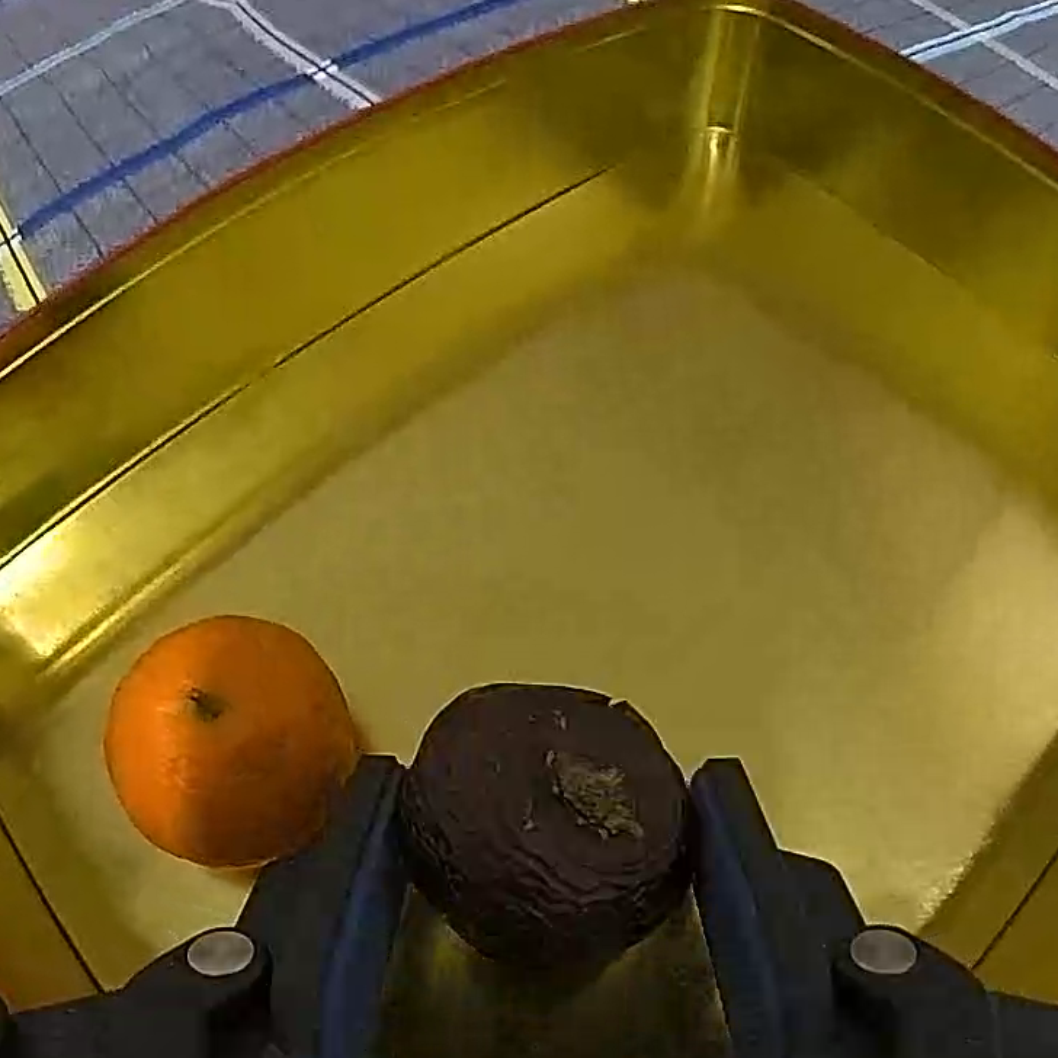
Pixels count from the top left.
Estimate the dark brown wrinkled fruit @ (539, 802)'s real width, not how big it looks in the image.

0.035m

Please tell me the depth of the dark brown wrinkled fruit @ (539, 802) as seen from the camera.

0.102m

